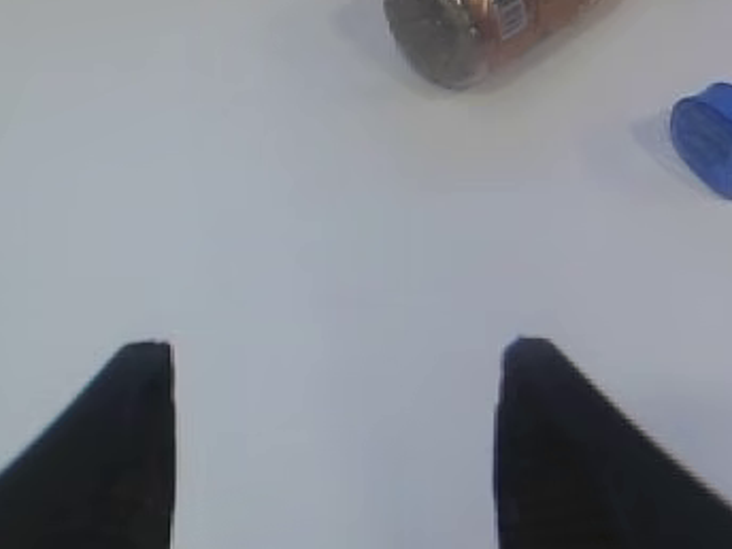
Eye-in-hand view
Operator: Where is the blue pencil sharpener left-right relative to the gripper fingers, and how far?
(a) right 144 millimetres (b) left 144 millimetres
Robot: a
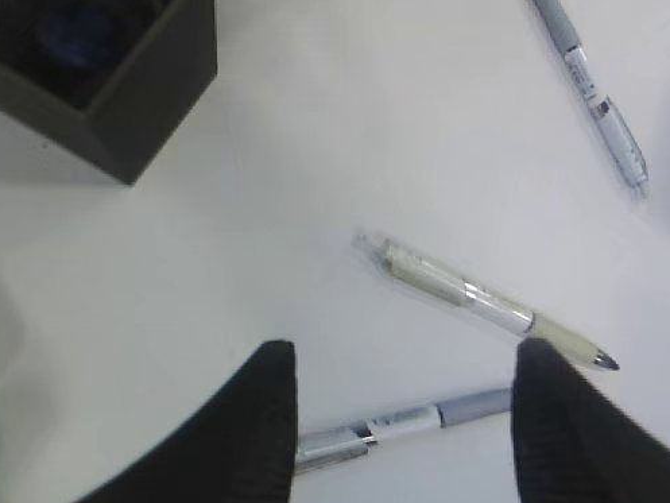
Operator: Where is the pen holder at (x=89, y=35) left-right relative to the gripper fingers, and how far?
(a) left 136 millimetres (b) right 136 millimetres
Robot: a
